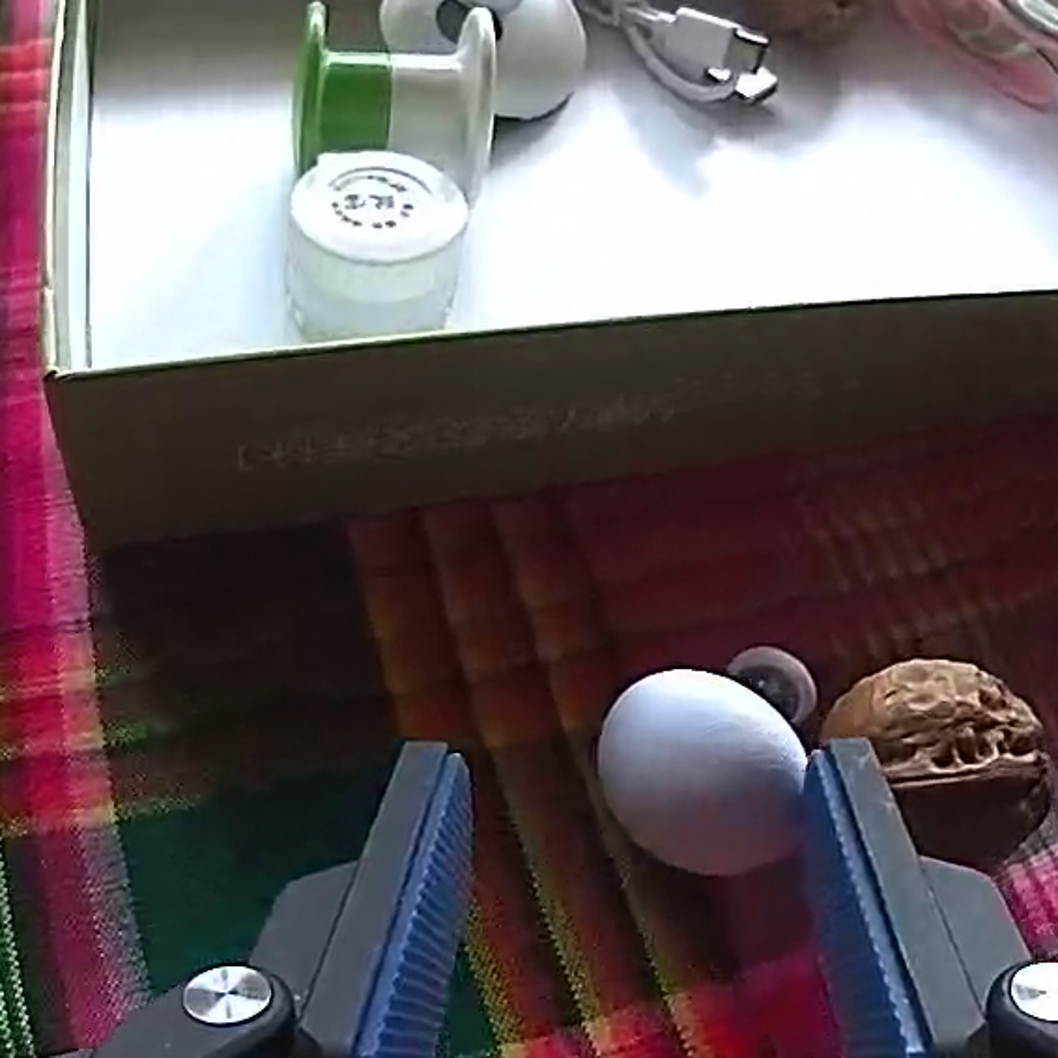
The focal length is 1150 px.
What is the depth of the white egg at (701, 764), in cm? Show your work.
Actual size: about 2.3 cm
Edges: (693, 871), (708, 671)
Size in the image = sqrt((708 - 693)^2 + (871 - 671)^2) = 201 px
Distance = focal length * actual size / size in the image = 1150 * 2.3 / 201 = 13.2 cm
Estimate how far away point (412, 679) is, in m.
0.143
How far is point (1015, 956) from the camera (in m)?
0.083
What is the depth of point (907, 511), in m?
0.178
